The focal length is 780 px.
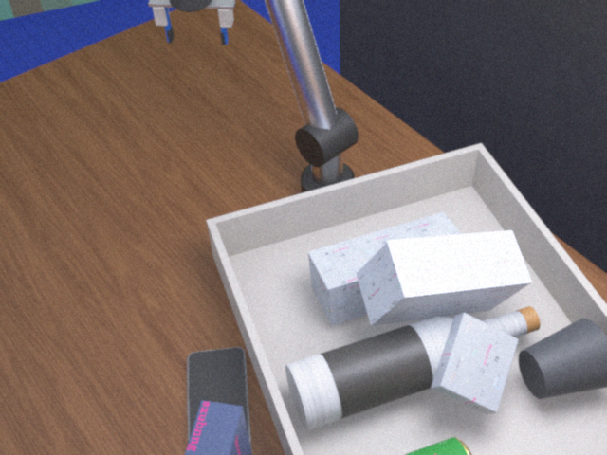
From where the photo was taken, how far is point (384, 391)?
0.856m

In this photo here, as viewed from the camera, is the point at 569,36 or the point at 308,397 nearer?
the point at 308,397

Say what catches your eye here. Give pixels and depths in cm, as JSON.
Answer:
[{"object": "box", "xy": [441, 276], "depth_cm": 84.0}, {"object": "bottle", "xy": [380, 368], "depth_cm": 85.3}]

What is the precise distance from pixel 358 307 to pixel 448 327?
12.7cm

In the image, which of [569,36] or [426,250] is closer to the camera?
[426,250]

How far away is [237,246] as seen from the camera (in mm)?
1055

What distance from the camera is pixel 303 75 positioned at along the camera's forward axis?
39.15 inches

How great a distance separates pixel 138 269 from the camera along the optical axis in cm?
105.8

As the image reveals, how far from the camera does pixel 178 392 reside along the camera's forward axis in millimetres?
927

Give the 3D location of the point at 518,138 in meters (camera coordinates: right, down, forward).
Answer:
(0.413, -0.171, 1.493)

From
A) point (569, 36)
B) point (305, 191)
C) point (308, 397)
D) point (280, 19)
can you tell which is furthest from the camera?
point (569, 36)

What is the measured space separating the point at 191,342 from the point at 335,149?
1.039ft

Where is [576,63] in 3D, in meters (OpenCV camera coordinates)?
(0.452, -0.273, 1.286)

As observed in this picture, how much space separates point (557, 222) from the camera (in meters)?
1.516

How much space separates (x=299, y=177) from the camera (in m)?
1.166

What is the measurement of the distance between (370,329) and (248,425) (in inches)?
7.73

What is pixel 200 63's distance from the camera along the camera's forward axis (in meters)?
1.369

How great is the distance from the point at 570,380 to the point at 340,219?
15.06 inches
